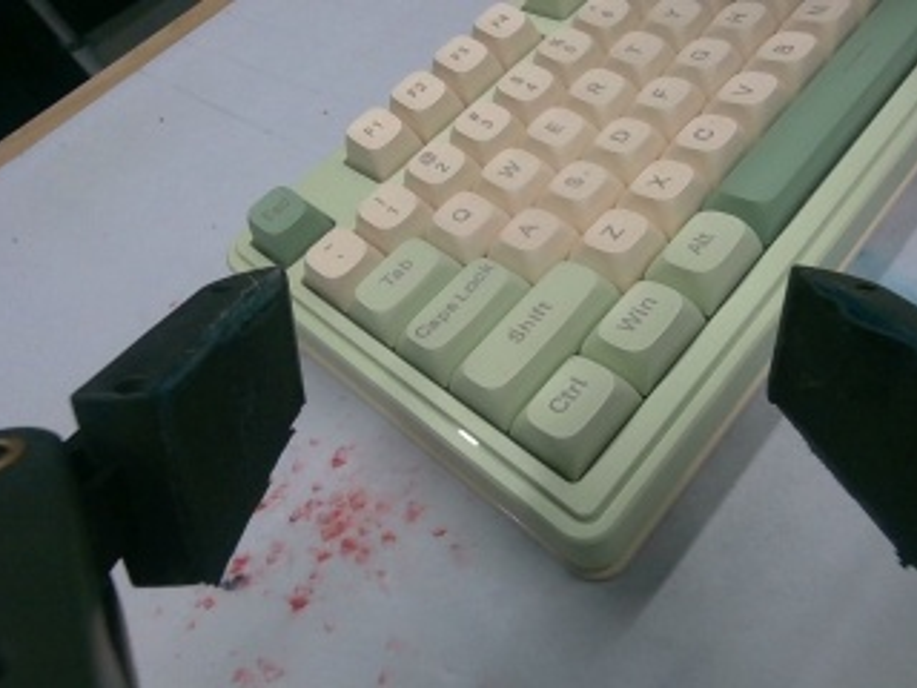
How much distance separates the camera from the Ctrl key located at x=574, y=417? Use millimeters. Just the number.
122
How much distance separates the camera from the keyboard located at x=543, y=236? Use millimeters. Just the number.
150
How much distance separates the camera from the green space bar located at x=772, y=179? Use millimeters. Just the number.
143
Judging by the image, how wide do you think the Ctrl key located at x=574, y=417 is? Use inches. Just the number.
0.9
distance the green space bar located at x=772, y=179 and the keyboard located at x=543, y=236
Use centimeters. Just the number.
5.4
